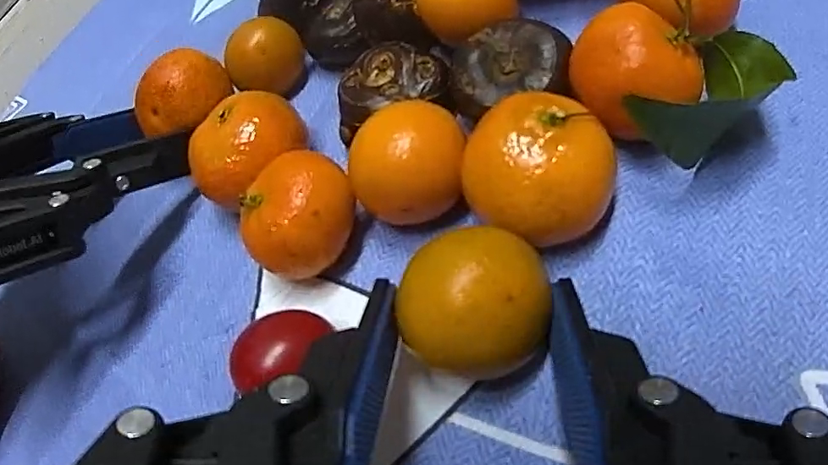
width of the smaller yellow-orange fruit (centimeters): 3.3
